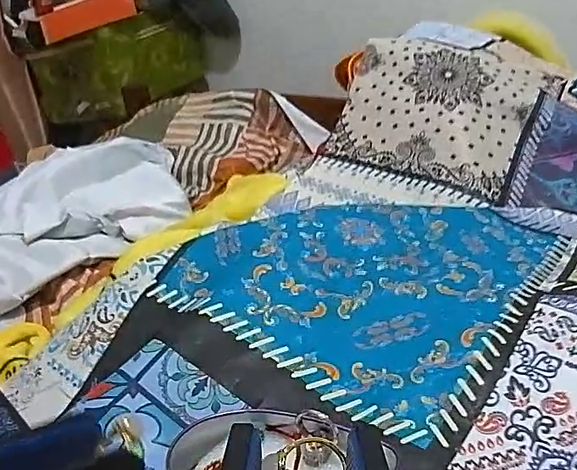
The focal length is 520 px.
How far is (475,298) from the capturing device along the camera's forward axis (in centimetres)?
31.1

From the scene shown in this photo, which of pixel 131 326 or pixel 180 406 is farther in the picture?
pixel 131 326

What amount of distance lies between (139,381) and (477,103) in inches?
18.75

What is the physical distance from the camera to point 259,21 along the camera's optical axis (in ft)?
5.359

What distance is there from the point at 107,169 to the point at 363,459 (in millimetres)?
892

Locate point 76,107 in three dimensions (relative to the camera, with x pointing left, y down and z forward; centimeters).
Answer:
(67.9, -43.0, 157.1)

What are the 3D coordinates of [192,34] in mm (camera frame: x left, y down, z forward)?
(319, -685, 1665)

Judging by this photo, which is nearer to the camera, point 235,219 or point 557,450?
point 557,450

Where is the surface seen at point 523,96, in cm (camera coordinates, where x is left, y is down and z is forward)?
(-27.5, -17.2, 56.4)

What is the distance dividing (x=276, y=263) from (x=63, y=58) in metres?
1.442

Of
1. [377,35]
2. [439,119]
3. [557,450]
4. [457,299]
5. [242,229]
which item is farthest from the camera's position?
[377,35]

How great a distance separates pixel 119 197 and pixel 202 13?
0.985 metres

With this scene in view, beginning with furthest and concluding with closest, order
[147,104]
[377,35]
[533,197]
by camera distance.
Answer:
[377,35], [147,104], [533,197]

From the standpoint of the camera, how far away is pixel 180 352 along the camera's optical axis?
0.953 ft

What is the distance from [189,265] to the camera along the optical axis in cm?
35.5

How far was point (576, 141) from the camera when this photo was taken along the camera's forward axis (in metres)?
0.543

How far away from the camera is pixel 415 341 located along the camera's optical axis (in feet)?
0.944

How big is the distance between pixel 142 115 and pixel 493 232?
0.962 m

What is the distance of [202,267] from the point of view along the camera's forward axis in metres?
0.350

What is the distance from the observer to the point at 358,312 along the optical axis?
1.028 feet

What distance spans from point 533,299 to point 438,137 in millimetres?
294

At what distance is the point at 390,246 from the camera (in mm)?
361

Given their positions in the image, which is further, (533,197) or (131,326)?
(533,197)
